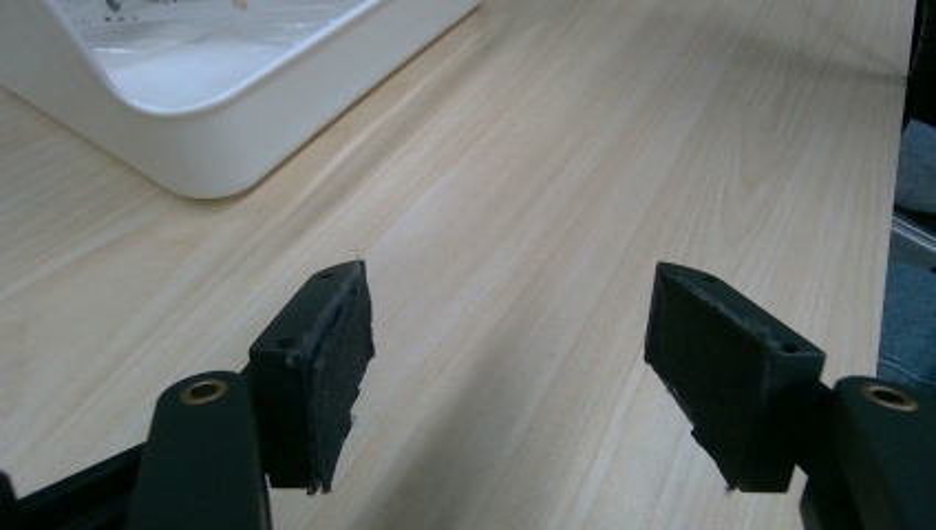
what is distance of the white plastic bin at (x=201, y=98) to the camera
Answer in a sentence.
In camera coordinates, the white plastic bin at (x=201, y=98) has a depth of 21.0 centimeters.
